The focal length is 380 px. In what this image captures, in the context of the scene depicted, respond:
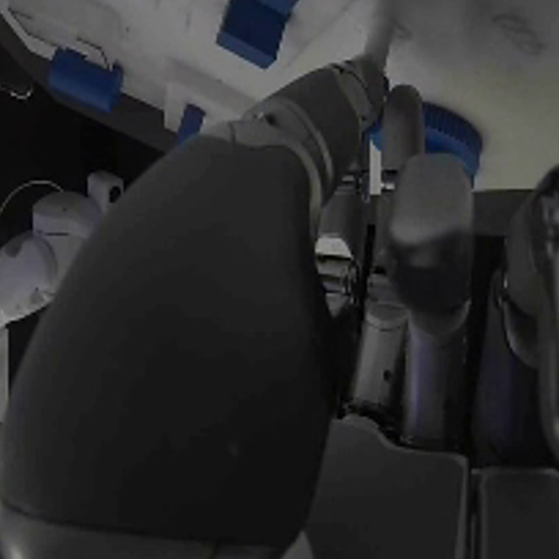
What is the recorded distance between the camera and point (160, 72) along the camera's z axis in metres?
0.24

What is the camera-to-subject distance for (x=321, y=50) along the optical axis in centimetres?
14.0

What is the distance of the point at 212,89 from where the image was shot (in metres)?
0.21

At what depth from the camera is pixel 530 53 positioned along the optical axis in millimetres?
89

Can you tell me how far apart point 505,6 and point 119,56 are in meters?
0.25

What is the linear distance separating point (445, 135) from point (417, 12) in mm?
56

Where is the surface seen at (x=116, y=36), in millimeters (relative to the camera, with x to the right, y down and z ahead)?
(-97, -111, 184)

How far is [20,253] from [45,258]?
3.9 centimetres

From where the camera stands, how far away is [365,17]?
0.11 meters

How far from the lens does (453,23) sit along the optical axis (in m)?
0.09

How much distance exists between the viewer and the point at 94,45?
0.557ft

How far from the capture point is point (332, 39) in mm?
129

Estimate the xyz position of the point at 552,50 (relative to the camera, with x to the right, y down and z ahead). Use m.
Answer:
(0.082, -0.050, 0.083)

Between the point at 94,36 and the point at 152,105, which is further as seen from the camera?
the point at 152,105

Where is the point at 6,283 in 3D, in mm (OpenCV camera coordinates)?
(-349, 18, 403)

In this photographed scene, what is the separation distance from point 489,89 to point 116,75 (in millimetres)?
258

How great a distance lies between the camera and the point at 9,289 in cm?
40.5

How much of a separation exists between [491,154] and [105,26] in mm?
211

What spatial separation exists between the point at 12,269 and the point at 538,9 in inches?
20.42
